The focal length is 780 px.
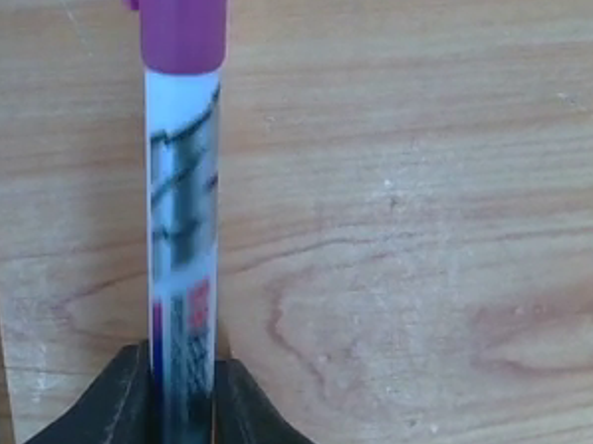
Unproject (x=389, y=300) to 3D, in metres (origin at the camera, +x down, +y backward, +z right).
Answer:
(0.015, -0.153, 0.017)

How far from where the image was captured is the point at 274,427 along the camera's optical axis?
103 mm

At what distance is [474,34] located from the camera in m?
0.146

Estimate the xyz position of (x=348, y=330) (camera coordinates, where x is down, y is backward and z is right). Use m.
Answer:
(0.021, -0.152, 0.010)

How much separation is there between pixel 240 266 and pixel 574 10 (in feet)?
0.246

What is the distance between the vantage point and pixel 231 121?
0.142 m

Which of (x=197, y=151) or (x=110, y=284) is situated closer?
(x=197, y=151)

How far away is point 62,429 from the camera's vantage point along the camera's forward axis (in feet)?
0.320

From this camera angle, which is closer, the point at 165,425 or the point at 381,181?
the point at 165,425

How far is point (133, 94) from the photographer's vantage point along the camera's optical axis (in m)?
0.138

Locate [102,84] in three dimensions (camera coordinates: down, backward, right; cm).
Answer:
(-2.5, -13.7, -3.5)

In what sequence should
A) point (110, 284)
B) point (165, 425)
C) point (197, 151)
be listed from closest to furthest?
point (197, 151) < point (165, 425) < point (110, 284)

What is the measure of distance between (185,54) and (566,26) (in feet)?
0.278

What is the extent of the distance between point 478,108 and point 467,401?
57 mm

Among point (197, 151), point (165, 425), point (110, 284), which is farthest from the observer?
point (110, 284)

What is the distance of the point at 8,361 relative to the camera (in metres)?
0.143

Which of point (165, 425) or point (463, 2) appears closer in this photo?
point (165, 425)

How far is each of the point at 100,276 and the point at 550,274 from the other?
0.283 feet

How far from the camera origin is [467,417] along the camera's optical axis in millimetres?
160

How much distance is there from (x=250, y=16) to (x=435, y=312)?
0.216ft

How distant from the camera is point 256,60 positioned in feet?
0.462

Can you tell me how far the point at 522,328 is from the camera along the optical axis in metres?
0.158
